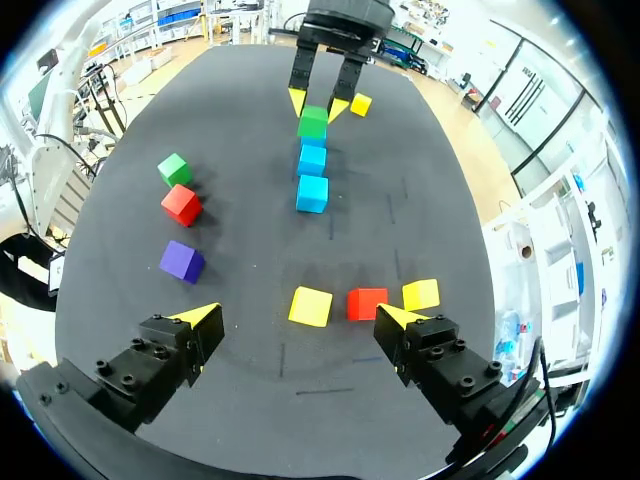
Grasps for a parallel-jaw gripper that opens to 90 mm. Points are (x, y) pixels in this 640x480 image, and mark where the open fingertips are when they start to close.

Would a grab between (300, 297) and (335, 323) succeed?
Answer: No

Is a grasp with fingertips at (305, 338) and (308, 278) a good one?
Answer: Yes

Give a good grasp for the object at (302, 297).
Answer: [[281, 302], [333, 313]]

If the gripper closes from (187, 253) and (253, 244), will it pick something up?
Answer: No

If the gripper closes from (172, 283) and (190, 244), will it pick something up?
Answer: Yes

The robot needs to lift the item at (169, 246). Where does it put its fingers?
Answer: [[158, 252], [217, 279]]

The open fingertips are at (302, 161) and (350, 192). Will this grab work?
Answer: No

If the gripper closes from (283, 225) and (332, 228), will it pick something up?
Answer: No

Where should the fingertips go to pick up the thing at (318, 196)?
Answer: [[286, 195], [331, 201]]

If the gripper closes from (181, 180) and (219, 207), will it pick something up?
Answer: No

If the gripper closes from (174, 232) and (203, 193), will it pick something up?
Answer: Yes

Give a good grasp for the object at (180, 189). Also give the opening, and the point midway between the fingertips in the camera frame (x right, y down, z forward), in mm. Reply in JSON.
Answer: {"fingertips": [[167, 230], [204, 190]], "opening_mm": 64, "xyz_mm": [-135, -25, 210]}

